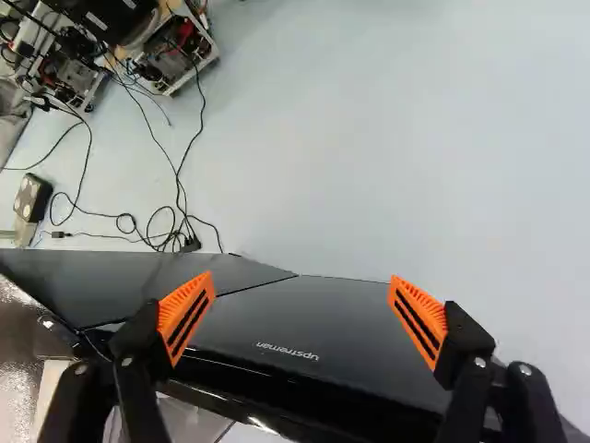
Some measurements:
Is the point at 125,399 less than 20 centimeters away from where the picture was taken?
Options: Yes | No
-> Yes
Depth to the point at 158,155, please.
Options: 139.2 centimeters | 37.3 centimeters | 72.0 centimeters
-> 139.2 centimeters
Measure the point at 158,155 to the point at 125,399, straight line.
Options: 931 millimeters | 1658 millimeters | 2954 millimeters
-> 1658 millimeters
